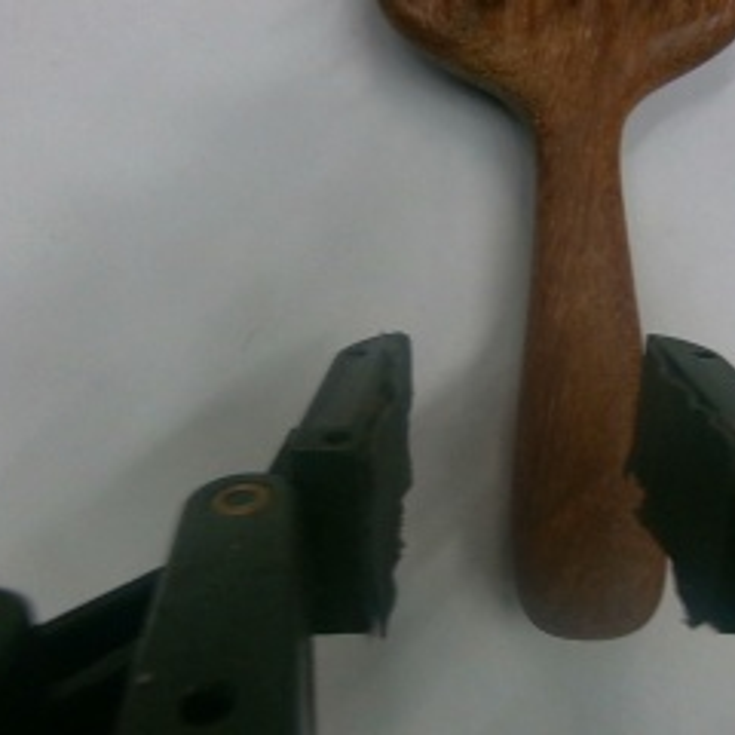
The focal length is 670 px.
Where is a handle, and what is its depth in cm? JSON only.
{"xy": [589, 561], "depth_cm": 11.8}
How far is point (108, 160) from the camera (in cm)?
14.2
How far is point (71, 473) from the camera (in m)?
0.138
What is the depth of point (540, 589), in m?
0.127
